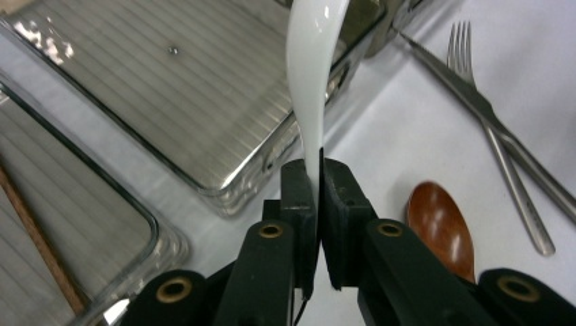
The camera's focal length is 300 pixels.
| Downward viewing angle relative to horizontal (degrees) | 69 |
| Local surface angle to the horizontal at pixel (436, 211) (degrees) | 3 |
